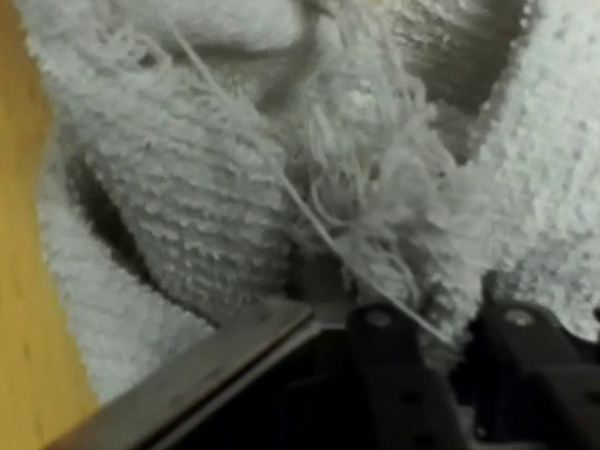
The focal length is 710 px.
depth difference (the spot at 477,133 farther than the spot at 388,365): 1.4 inches
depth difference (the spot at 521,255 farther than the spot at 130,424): 1.7 inches
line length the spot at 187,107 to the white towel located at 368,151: 1.5 inches
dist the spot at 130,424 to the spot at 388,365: 1.5 inches
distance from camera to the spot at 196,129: 5.6 inches
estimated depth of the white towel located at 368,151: 5.6 inches
